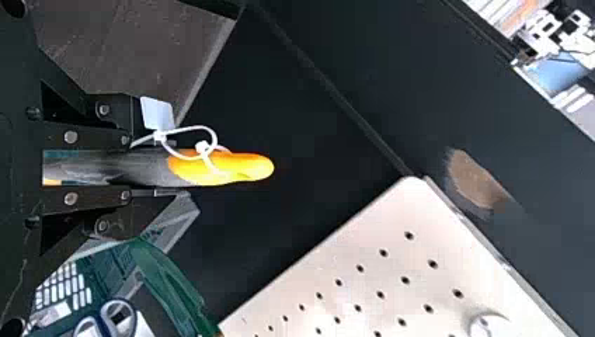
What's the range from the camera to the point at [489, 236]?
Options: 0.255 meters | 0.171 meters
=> 0.255 meters
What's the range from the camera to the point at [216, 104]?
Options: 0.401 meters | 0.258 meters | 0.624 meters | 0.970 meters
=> 0.401 meters
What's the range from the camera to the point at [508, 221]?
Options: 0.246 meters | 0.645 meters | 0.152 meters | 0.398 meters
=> 0.246 meters
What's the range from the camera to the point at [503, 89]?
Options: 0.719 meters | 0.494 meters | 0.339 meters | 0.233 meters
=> 0.233 meters
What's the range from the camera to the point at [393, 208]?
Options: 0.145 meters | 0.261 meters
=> 0.261 meters
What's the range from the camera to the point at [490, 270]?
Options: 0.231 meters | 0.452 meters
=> 0.231 meters
